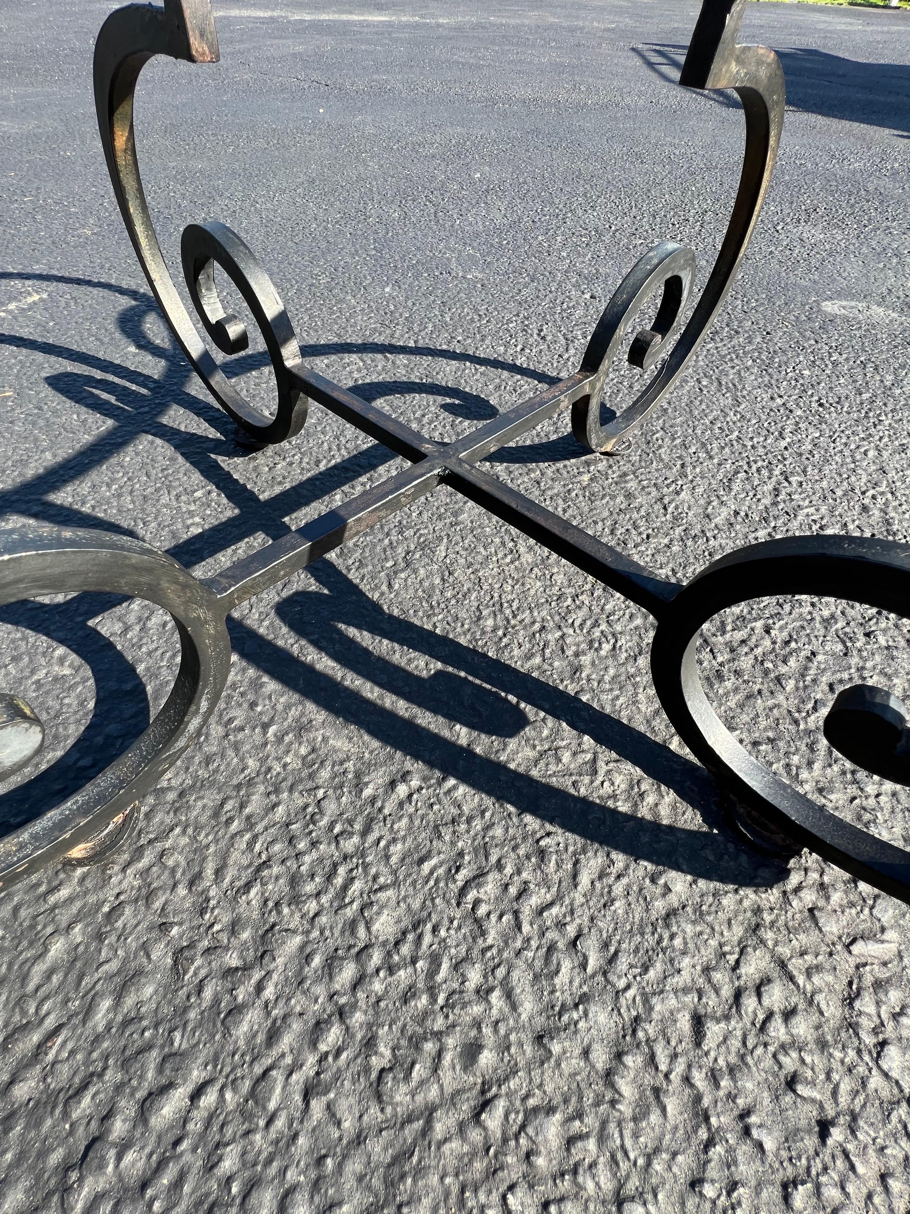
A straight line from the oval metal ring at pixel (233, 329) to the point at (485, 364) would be 354 millimeters long.
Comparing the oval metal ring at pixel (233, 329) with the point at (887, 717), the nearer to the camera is the point at (887, 717).
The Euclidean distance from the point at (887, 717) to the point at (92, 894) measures 499 millimeters.
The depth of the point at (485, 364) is 1116 millimeters.
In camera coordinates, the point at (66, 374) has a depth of 1051 millimeters.
